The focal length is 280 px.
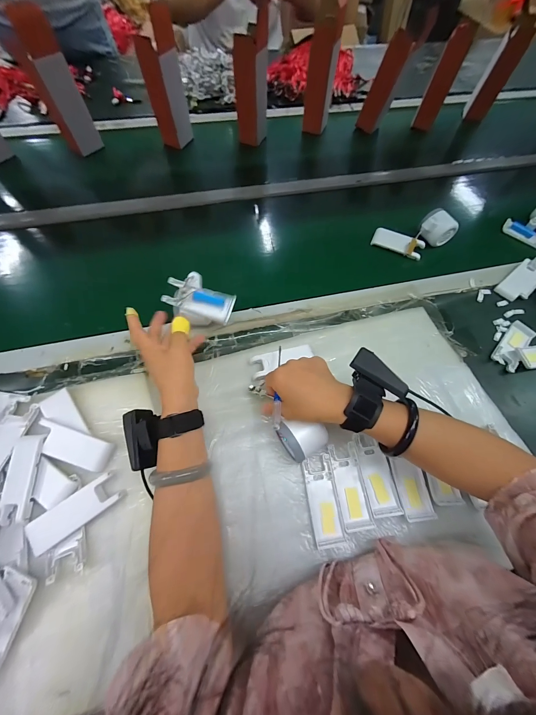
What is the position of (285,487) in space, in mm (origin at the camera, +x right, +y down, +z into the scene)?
(25, 177, 381)

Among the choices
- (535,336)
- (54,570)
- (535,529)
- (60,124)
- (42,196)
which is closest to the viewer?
(535,529)

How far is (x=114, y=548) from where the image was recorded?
13.48 inches

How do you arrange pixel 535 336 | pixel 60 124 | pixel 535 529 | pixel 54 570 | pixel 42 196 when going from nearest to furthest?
pixel 535 529
pixel 54 570
pixel 535 336
pixel 60 124
pixel 42 196

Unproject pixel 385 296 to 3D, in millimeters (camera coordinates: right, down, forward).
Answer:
(236, -122, 544)

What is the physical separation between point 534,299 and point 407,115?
2.175ft

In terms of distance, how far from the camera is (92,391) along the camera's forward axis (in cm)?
42.5

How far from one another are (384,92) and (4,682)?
3.992 ft

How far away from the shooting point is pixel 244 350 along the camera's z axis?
0.462m

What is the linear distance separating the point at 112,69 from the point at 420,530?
1455 mm

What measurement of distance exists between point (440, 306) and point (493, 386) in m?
0.165

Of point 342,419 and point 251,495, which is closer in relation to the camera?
point 342,419

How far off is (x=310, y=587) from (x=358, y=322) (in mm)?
371

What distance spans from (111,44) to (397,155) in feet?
3.394

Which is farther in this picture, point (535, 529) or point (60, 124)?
point (60, 124)

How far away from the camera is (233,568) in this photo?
1.101ft

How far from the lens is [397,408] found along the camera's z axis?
0.308 metres

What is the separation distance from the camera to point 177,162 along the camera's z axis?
0.749 m

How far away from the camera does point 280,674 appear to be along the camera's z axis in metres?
0.211

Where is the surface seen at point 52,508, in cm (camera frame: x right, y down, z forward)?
(-25.8, 18.1, 34.4)

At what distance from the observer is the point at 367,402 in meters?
0.300

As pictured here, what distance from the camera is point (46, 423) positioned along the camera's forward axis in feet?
1.232
